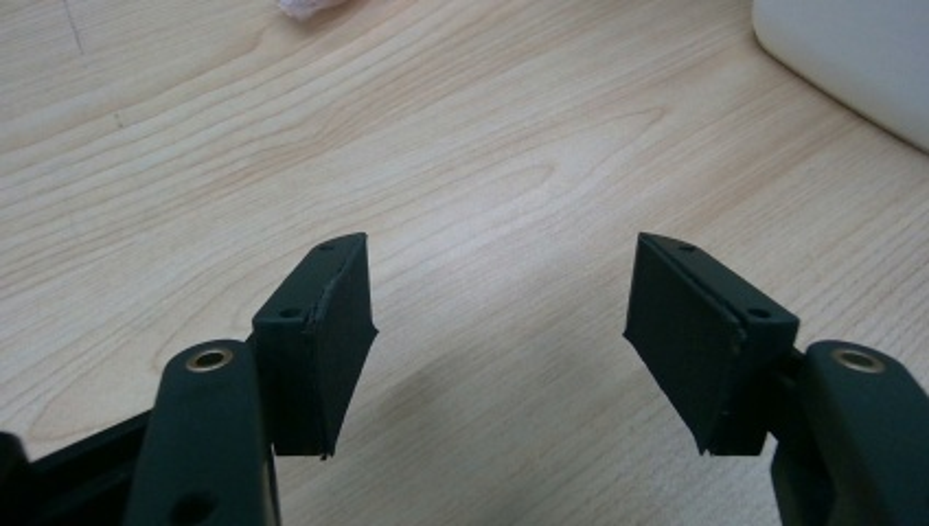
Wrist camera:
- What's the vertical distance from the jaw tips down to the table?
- 0.7 inches
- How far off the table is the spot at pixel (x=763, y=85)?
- 0.0 inches
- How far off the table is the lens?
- 4.5 inches
